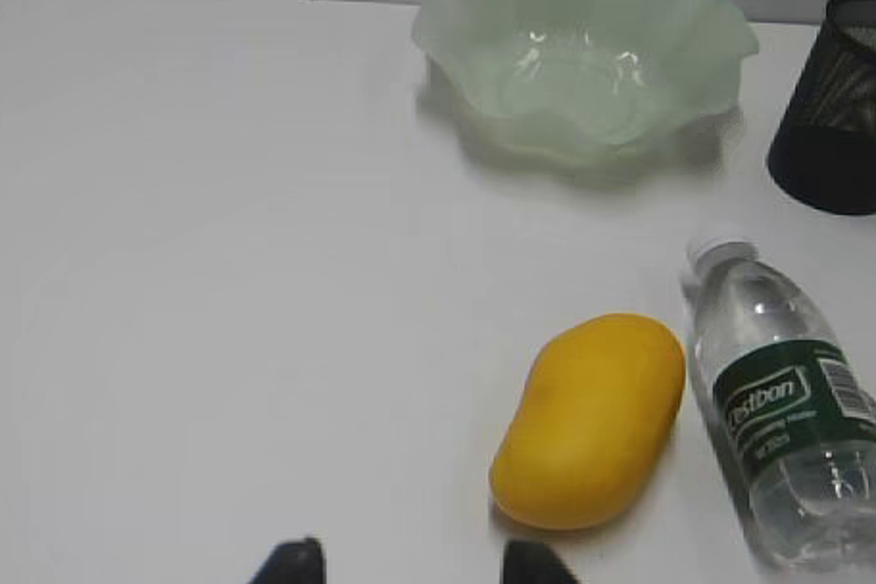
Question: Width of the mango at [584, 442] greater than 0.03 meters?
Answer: Yes.

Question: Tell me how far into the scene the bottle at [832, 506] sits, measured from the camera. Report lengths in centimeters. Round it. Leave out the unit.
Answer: 37

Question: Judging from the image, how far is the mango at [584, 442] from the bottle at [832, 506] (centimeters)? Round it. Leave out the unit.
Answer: 10

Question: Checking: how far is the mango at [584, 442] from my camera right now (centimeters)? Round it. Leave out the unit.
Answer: 38

